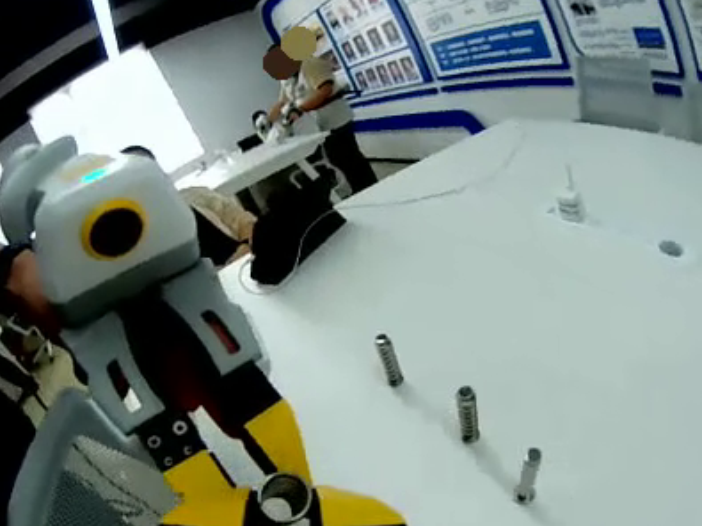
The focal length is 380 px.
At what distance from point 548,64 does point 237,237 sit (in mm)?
2084

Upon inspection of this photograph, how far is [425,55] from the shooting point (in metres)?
2.61

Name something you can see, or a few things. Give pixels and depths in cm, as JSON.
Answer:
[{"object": "short bare-looking metal pin", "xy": [526, 477], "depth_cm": 19.2}]

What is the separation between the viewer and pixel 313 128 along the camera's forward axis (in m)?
2.49

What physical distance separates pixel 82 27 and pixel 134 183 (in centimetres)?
401.7

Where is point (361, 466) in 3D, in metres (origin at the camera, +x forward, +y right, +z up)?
(0.279, 0.014, -0.168)

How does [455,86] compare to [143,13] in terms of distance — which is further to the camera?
[143,13]

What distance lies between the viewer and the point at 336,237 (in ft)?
2.37

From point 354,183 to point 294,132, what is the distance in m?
0.62

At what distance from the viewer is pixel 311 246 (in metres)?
0.70

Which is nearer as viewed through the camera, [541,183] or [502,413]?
[502,413]

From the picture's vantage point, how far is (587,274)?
1.280 ft

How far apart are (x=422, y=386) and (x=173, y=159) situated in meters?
4.41

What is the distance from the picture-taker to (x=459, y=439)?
0.900 ft

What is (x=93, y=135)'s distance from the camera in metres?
3.39

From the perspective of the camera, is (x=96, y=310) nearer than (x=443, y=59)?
Yes

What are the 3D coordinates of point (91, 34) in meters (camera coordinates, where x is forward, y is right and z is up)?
(2.520, -2.355, 2.411)

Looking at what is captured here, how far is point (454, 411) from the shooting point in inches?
11.89
